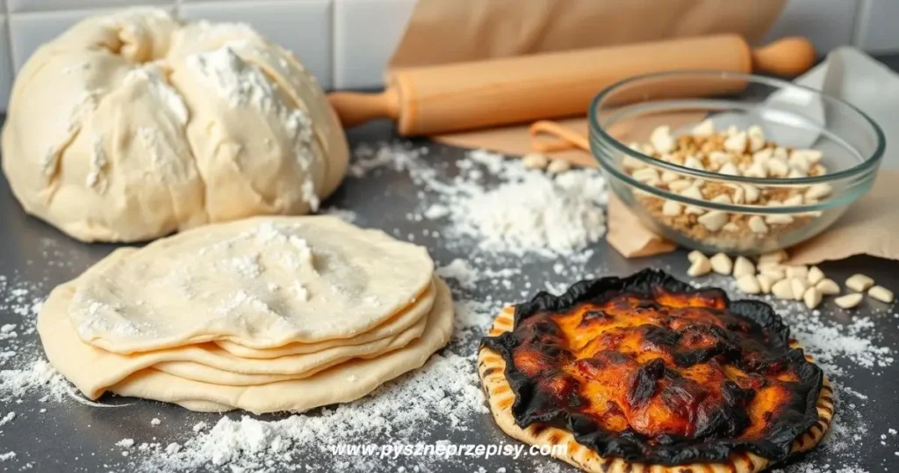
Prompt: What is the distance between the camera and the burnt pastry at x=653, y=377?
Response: 85 centimetres

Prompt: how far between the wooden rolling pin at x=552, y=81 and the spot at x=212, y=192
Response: 32 centimetres

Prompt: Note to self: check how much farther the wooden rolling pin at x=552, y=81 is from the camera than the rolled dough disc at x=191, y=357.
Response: 32 centimetres

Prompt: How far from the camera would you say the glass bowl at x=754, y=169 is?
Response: 104 centimetres

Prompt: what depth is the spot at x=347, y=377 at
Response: 89 centimetres

